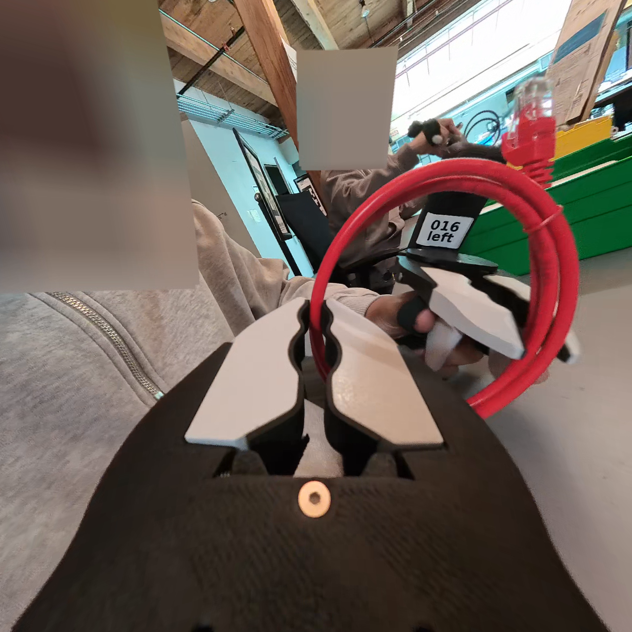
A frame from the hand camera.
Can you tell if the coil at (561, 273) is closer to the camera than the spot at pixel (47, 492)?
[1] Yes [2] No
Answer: 1
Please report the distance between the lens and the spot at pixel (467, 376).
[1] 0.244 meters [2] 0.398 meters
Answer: 1
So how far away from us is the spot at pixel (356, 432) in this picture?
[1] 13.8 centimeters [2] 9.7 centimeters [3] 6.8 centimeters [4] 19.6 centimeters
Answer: 3
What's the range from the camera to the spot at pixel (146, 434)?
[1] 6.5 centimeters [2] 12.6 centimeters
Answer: 1
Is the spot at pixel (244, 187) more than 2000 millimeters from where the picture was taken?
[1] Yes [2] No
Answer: 1
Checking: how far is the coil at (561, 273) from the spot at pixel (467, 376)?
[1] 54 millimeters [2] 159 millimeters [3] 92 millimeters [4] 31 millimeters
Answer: 2
